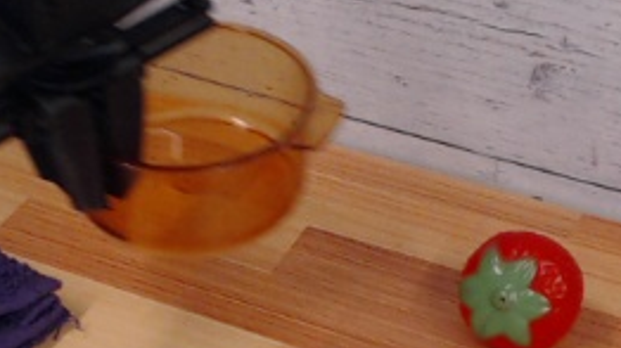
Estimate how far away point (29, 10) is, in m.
0.400
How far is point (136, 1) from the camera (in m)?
0.425
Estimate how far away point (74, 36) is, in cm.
41.4
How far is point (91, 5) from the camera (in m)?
0.412
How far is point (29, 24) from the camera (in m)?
0.405
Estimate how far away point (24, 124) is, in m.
0.430
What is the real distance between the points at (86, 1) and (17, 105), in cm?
3.8
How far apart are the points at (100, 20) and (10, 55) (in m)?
0.028
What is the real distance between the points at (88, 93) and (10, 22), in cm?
3.5
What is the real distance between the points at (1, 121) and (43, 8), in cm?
3.9
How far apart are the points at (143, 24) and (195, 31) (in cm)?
1.8
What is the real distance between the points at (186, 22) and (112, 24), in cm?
3.6
